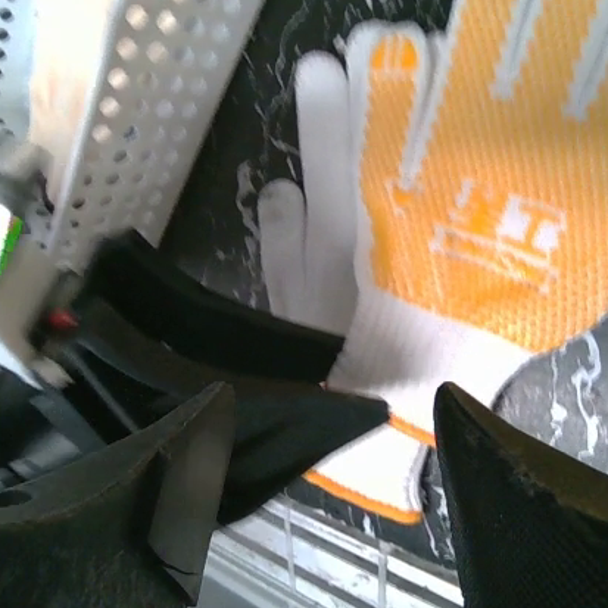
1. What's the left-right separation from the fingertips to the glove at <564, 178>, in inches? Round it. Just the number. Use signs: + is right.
+3
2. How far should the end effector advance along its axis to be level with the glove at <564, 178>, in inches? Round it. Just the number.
4
